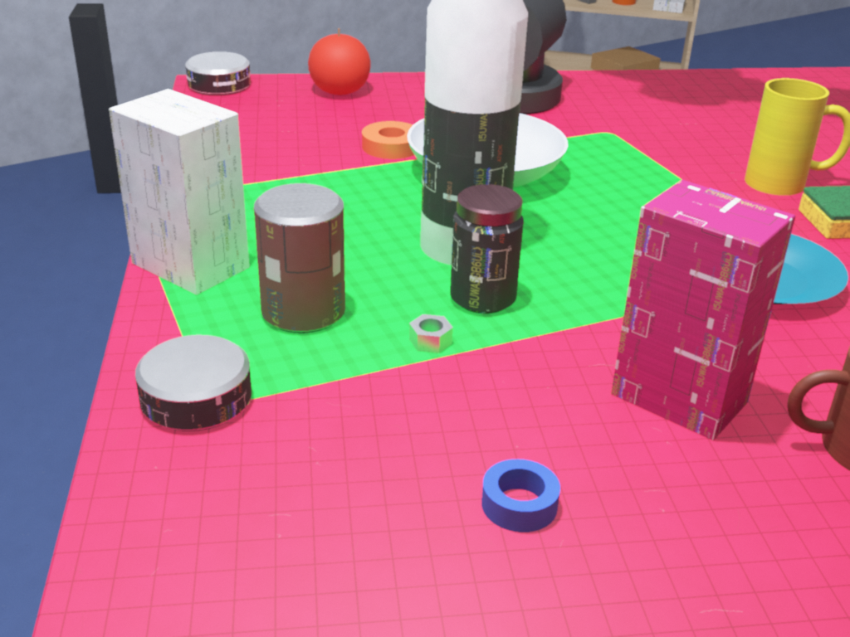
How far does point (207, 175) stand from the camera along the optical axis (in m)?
0.859

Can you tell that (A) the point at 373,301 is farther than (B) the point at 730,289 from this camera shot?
Yes

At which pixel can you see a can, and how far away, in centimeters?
(217, 73), 131.0 centimeters

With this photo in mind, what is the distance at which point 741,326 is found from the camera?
693 millimetres

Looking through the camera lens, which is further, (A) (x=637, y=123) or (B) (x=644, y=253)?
(A) (x=637, y=123)

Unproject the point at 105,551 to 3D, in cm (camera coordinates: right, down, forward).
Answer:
(-20.4, 14.9, 63.6)

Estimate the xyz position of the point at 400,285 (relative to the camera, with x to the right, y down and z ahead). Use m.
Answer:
(-0.023, -0.030, 0.926)

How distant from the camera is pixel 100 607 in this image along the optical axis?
23.55 inches

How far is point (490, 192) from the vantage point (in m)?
0.863

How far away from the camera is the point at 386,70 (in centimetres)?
384.8

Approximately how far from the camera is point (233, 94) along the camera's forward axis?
133.3cm

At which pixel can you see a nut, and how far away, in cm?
(431,333), 82.8 cm

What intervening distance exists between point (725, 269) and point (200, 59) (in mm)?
894

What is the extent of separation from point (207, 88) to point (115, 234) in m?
1.657

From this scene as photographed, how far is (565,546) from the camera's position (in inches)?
25.68

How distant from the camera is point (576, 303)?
2.983 feet

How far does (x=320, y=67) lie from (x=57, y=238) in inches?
70.23

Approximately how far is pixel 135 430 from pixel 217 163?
9.95 inches

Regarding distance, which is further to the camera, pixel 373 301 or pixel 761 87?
pixel 761 87
